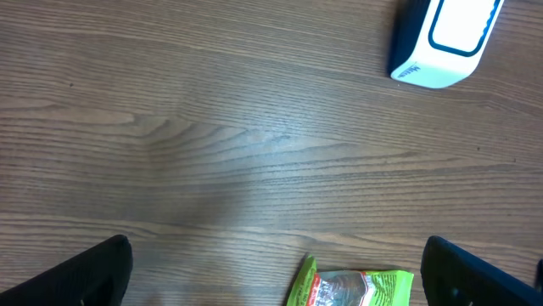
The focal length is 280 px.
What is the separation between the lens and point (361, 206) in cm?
37.1

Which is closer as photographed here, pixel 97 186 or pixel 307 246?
pixel 97 186

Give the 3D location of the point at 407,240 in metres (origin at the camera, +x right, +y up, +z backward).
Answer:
(0.188, -0.122, -0.383)

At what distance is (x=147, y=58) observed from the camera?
32.2 centimetres

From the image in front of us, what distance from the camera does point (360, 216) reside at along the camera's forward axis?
37.0cm

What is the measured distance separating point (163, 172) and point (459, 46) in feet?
1.25

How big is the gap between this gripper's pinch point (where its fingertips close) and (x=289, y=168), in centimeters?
25.9

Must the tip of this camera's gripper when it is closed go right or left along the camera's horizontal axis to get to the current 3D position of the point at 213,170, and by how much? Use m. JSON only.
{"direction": "left", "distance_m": 0.072}

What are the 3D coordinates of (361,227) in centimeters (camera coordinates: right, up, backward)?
(11.8, -9.9, -37.0)

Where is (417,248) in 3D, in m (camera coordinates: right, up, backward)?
(0.203, -0.134, -0.386)

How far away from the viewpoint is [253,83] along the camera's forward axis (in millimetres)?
346

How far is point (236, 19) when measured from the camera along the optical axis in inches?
13.50

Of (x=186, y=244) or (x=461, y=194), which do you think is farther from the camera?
(x=461, y=194)

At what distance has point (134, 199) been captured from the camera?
1.041 ft

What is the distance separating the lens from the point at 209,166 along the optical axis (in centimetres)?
33.4

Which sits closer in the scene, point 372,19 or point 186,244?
point 186,244

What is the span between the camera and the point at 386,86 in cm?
38.1

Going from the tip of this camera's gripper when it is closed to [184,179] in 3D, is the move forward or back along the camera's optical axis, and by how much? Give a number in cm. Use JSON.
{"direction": "forward", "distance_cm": 23.3}

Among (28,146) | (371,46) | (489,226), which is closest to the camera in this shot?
(28,146)

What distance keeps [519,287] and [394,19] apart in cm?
40.6

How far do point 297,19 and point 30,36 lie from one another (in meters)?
0.31

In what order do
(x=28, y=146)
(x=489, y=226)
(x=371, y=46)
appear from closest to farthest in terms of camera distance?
1. (x=28, y=146)
2. (x=371, y=46)
3. (x=489, y=226)

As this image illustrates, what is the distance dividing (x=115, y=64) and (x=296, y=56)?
21.7 centimetres

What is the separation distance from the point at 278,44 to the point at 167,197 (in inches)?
9.21

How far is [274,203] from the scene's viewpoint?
13.72 inches

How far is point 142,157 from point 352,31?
0.32 meters

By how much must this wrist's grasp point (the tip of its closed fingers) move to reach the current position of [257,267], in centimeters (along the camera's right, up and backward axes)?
(-1.9, -10.8, -24.8)
